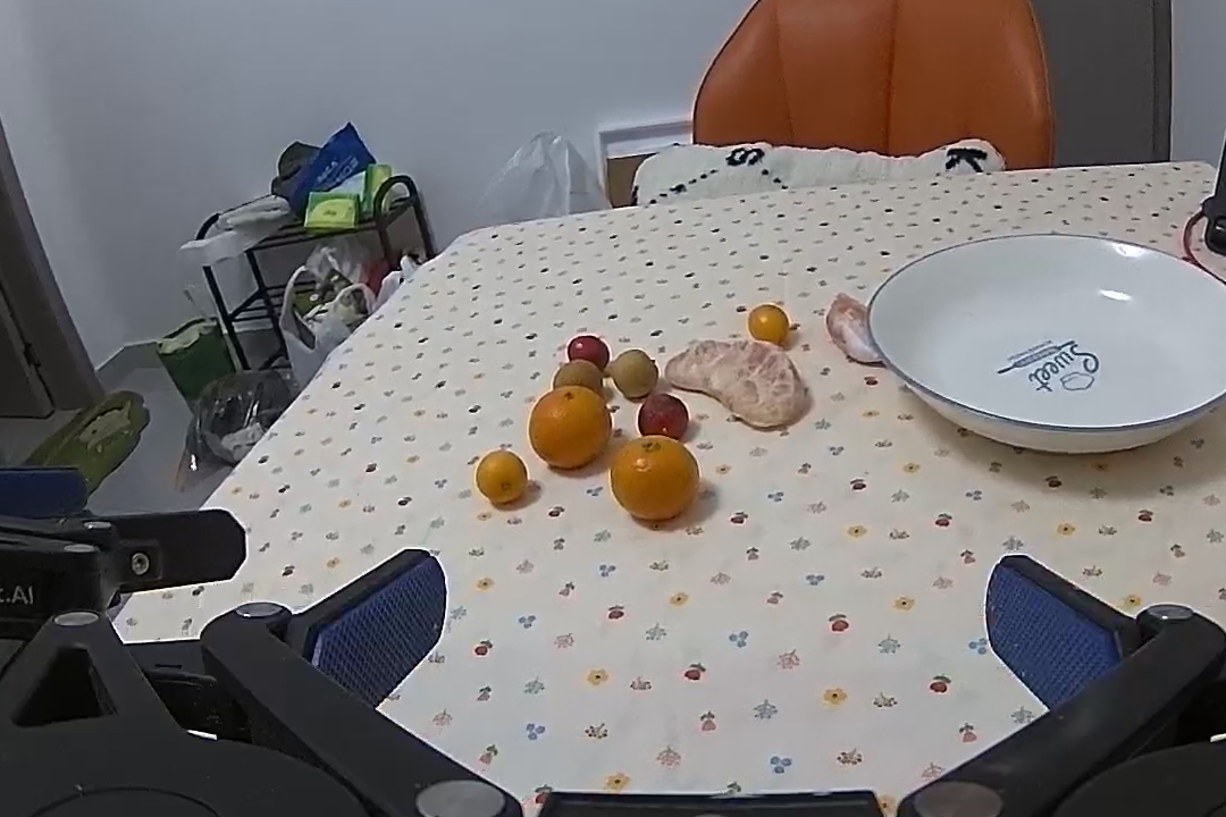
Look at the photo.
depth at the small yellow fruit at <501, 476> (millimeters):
396
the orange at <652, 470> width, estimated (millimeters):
39
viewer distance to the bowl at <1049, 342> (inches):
17.6
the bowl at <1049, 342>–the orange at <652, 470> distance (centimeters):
23.6
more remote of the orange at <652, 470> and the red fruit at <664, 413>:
red fruit
